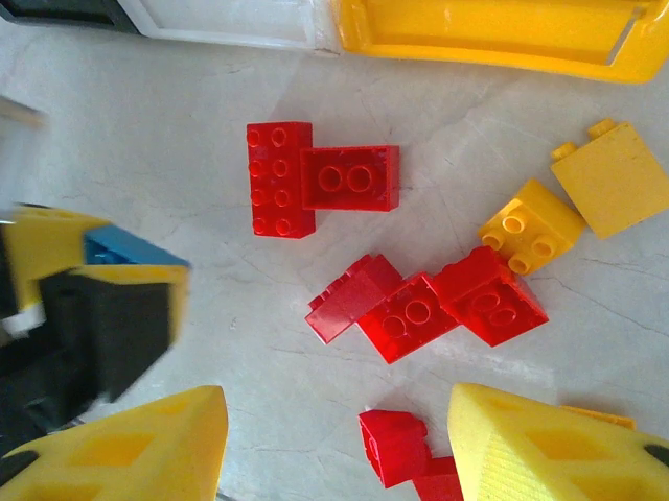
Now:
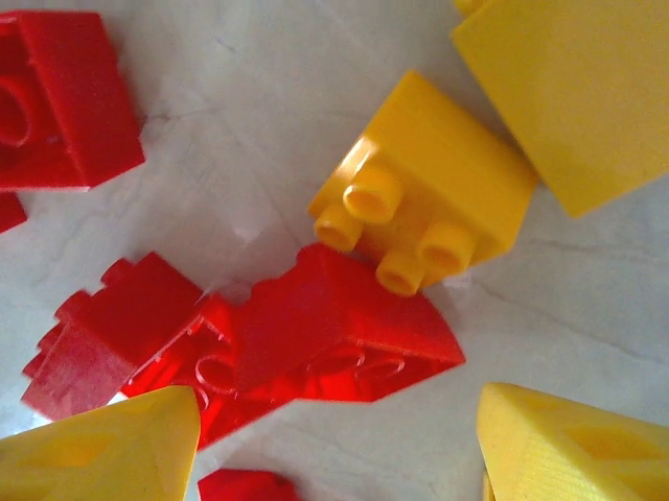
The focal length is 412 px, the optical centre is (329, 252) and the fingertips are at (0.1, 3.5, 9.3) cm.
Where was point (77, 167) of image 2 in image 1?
[386, 202]
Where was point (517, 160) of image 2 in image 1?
[576, 215]
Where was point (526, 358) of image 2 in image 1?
[583, 325]
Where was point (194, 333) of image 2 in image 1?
[414, 284]
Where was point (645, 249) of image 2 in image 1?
[642, 266]
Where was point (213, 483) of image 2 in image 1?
[369, 418]
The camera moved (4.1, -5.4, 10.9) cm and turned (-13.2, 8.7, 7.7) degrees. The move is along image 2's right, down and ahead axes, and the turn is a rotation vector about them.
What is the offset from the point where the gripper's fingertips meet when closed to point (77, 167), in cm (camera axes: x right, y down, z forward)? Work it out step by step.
In image 1: (386, 202)
Lens distortion: small
Without the rotation = (386, 202) rotated by (13.2, -8.7, -7.7) degrees = (310, 99)
Shift in x = 310 - 77 = 233 px
Pixels from centre = 310 - 329 = -19 px
Depth = (focal length × move right - pixels from centre × move ahead) / shift = (412 × 4.1 - (-19) × 10.9) / 233 = (1689.2 - (-207.1)) / 233 = 1896.3 / 233 = 8.1 cm
Right of the camera = (x - centre x) × depth / focal length = (77 - 329) × 8.1 / 412 = -5.0 cm
Down from the camera = (y - centre y) × depth / focal length = (167 - 252) × 8.1 / 412 = -1.7 cm
From the fingertips = (right, down, depth) - fingertips = (-5.0, -1.7, 8.1) - (0.1, 3.5, 9.3) = (-5.1, -5.2, -1.2) cm
Would the fingertips close on that exact spot? no
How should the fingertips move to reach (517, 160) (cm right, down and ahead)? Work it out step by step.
In image 1: (576, 215)
Lens distortion: small
Without the rotation = (576, 215) rotated by (13.2, -8.7, -7.7) degrees = (495, 93)
Shift in y = 93 - 160 = -67 px
Pixels from centre = 93 - 252 = -159 px
Depth = (focal length × move down - pixels from centre × move ahead) / shift = (412 × (-5.4) - (-159) × 10.9) / (-67) = (-2224.8 - (-1733.1)) / (-67) = -491.7 / (-67) = 7.3 cm
Right of the camera = (x - centre x) × depth / focal length = (517 - 329) × 7.3 / 412 = 3.3 cm
Down from the camera = (y - centre y) × depth / focal length = (160 - 252) × 7.3 / 412 = -1.6 cm
From the fingertips = (right, down, depth) - fingertips = (3.3, -1.6, 7.3) - (0.1, 3.5, 9.3) = (3.2, -5.1, -2.0) cm
Would the fingertips close on that exact spot? no
